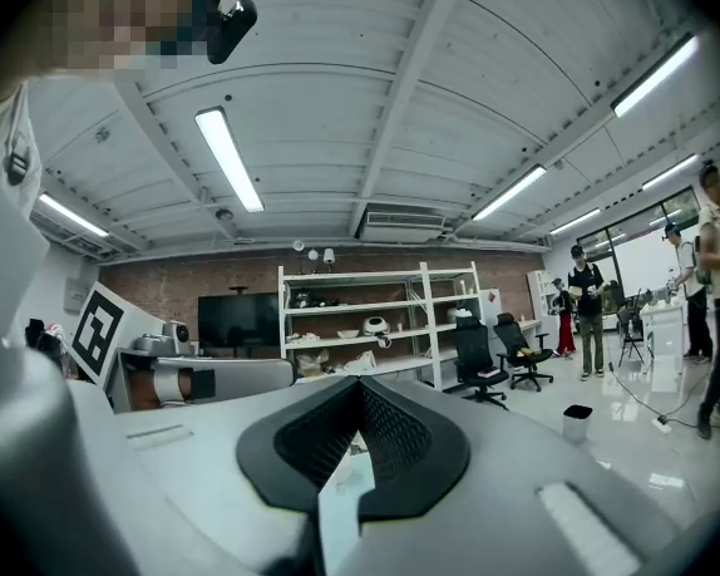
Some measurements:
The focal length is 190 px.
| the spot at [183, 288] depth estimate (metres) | 2.46 |
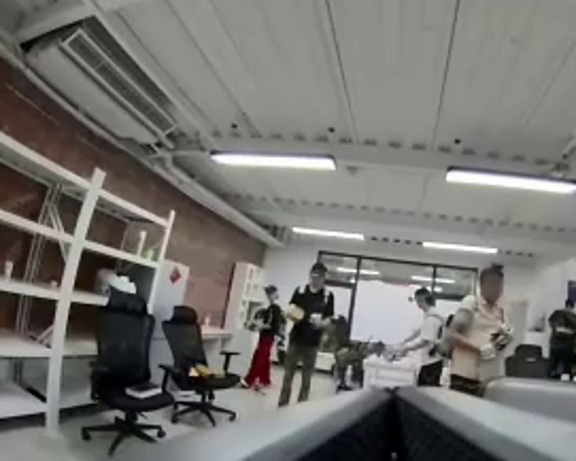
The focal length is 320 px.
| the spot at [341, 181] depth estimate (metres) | 3.87 |
